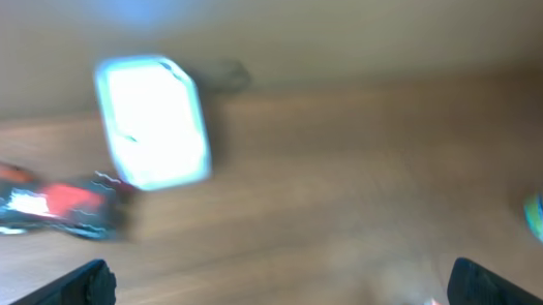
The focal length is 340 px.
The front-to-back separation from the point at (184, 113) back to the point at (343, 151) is 9.6 cm.
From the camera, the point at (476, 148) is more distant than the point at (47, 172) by 12.4 cm.
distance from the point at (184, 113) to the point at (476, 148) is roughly 45.9 cm
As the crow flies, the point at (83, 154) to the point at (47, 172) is 4.4 cm.
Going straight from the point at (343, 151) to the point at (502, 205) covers 25.0 cm.
